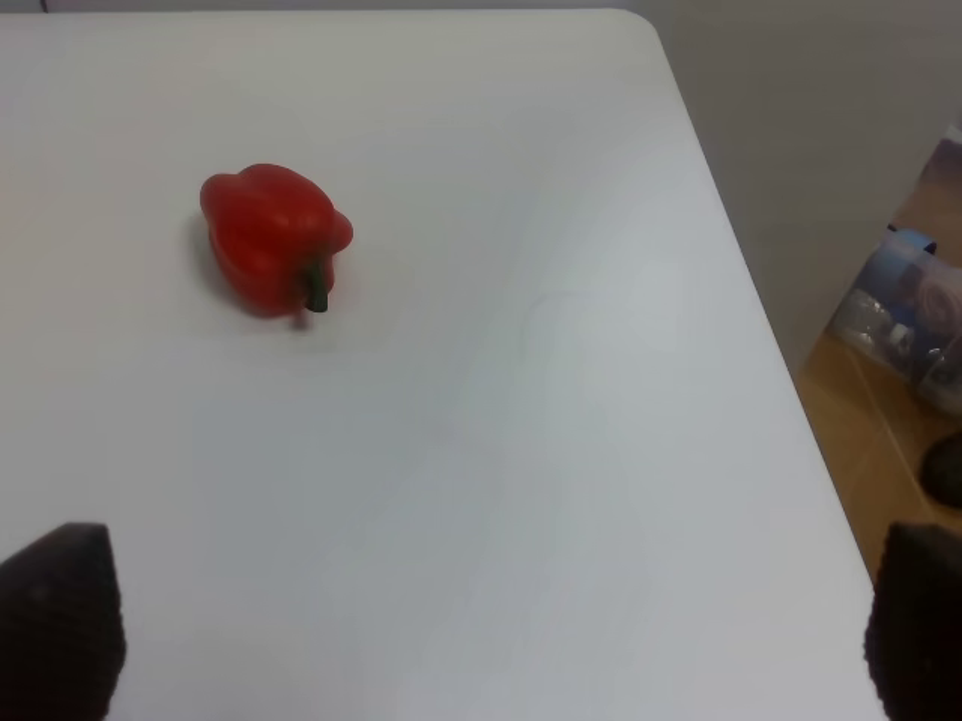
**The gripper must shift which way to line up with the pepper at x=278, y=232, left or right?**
Should be left.

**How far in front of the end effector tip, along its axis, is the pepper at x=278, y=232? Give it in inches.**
11.5 in.

